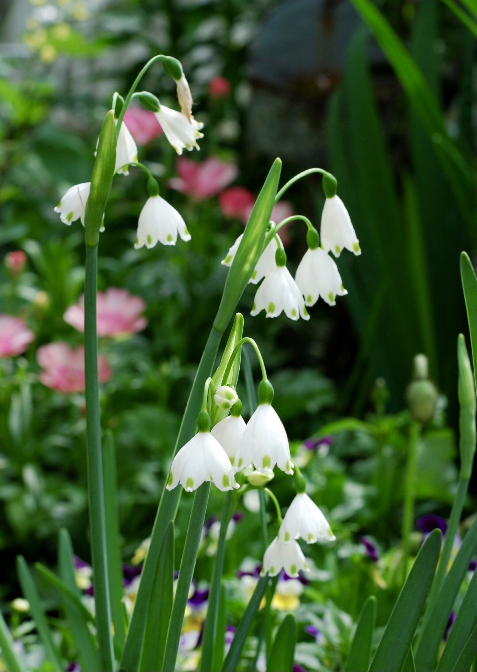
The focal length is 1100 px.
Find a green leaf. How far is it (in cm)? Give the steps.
Location: (112, 535)
Endpoints: (108, 431), (121, 648)
Size in the image = √((121 − 108)² + (648 − 431)²) = 217 px
Real size ≈ 7.9 cm
Distance from the camera = focal length × real size ÷ size in the image = 1100 × 7.9 ÷ 217 = 40.0 cm
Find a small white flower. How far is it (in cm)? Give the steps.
Location: (265, 442)
Endpoints: (259, 404), (269, 472)
Size in the image = √((269 − 259)² + (472 − 404)²) = 69 px
Real size ≈ 1.9 cm
Distance from the camera = focal length × real size ÷ size in the image = 1100 × 1.9 ÷ 69 = 30.3 cm
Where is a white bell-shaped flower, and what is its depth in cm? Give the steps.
Location: (202, 465)
Endpoints: (171, 466), (231, 464)
Size in the image = √((231 − 171)² + (466 − 464)²) = 60 px
Real size ≈ 1.6 cm
Distance from the camera = focal length × real size ÷ size in the image = 1100 × 1.6 ÷ 60 = 29.3 cm
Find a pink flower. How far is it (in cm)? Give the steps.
Location: (111, 313)
Endpoints: (63, 316), (143, 312)
Size in the image = √((143 − 63)² + (316 − 312)²) = 80 px
Real size ≈ 5.1 cm
Distance from the camera = focal length × real size ÷ size in the image = 1100 × 5.1 ÷ 80 = 70.1 cm
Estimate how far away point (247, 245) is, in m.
0.315
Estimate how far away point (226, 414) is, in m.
0.321
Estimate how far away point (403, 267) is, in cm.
77.0
